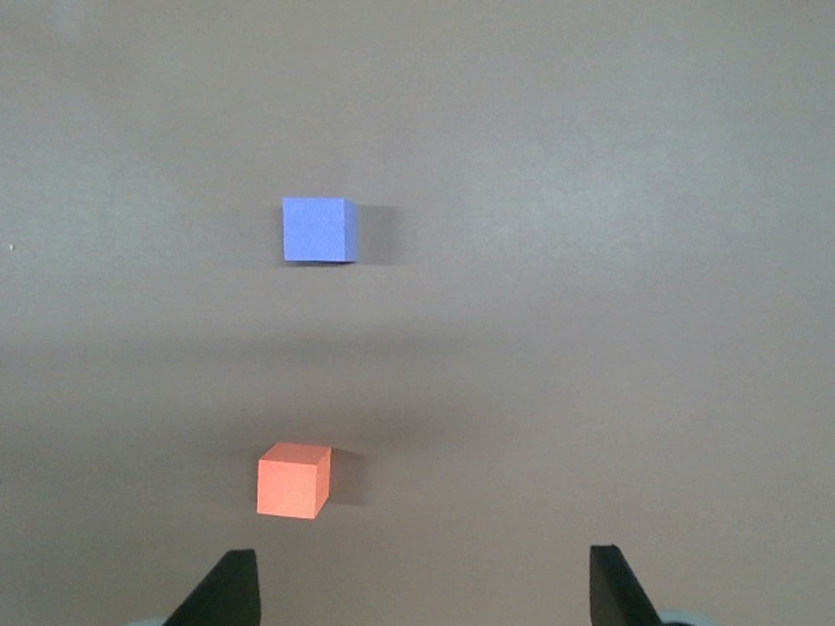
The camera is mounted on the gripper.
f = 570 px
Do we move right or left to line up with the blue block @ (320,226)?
left
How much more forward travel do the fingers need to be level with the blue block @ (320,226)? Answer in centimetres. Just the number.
39.8
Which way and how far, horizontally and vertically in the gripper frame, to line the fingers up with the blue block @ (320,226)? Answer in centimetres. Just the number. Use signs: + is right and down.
[-12.1, -13.6]
